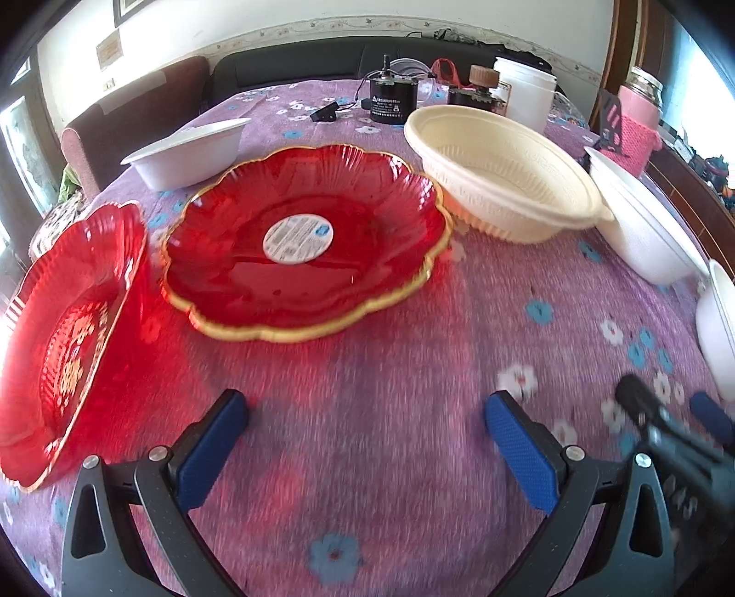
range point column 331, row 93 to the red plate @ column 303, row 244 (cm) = 38
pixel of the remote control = remote control not visible
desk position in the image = column 414, row 349
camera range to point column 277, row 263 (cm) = 15
